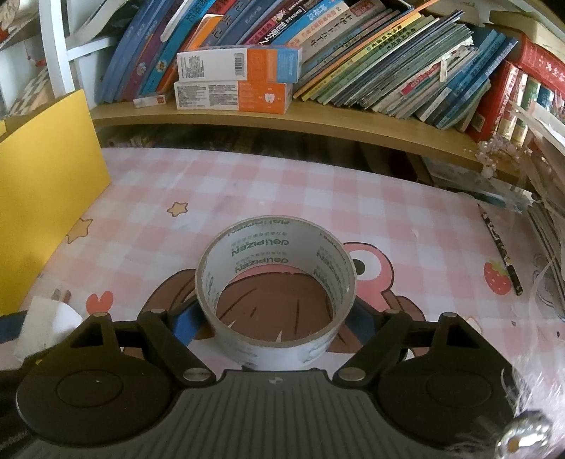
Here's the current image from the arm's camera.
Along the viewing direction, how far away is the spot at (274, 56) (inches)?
9.3 inches

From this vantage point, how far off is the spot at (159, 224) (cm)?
21.5 centimetres

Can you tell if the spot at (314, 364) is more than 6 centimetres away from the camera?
Yes

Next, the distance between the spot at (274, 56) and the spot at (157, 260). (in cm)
23.6 centimetres

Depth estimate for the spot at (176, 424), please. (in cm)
3.9 centimetres

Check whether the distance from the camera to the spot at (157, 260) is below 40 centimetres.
Yes

